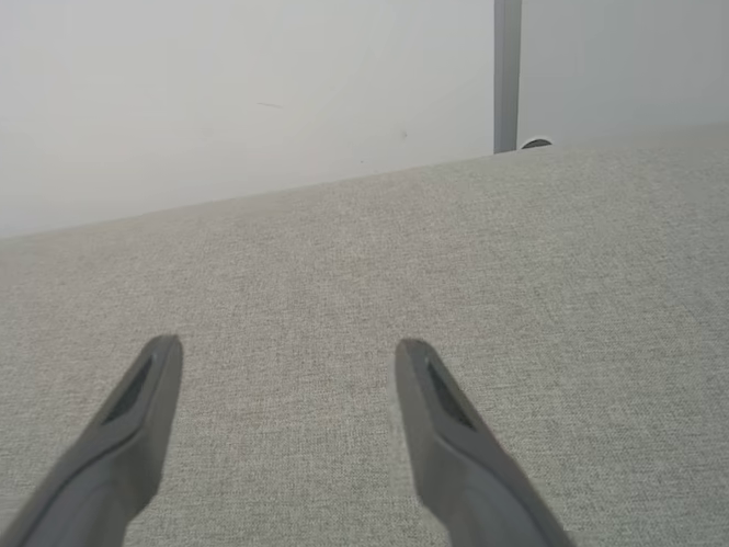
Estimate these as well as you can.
Query: i need the depth for the spot at pixel (172, 115)
Measure in inches. A rough figure will do.
Result: 24
Query: i need the depth for the spot at pixel (481, 75)
Measure in inches. A rough figure will do.
Result: 24
Query: i need the depth for the spot at pixel (265, 468)
Measure in inches. A rough figure will do.
Result: 9
Query: i need the depth for the spot at pixel (496, 359)
Measure in inches. A rough figure will do.
Result: 10
Query: i need the depth for the spot at pixel (147, 456)
Measure in inches. A rough figure will do.
Result: 3
